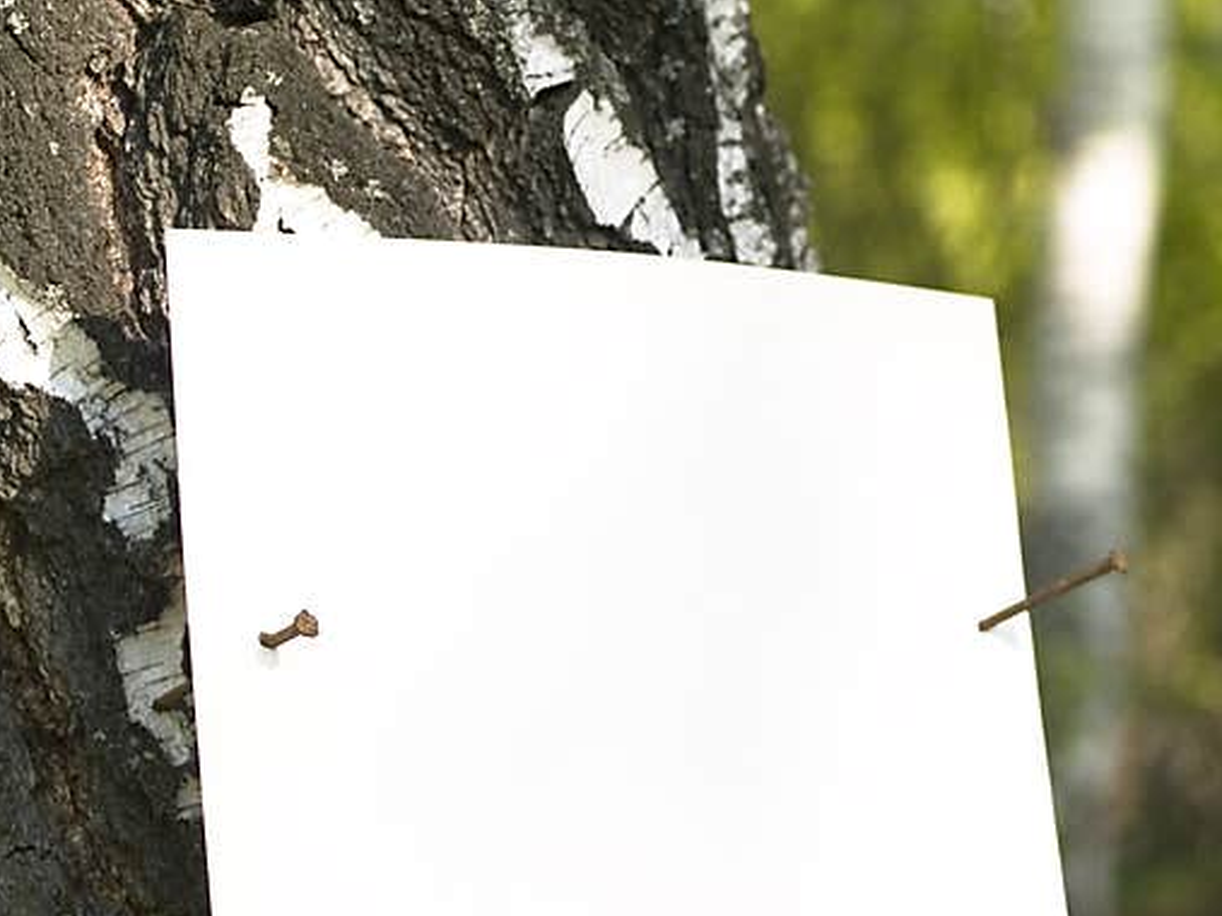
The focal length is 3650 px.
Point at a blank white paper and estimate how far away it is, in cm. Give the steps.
Position in the image: (603, 637)
Endpoints: (184, 442), (1059, 868)
Span in pixels = √((1059 - 184)² + (868 - 442)²) = 973 px
Actual span ≈ 23.0 cm
Distance = focal length × actual span / span in pixels = 3650 × 23.0 / 973 = 86.3 cm
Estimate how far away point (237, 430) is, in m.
0.84
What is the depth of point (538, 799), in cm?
84.8
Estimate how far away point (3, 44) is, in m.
0.86
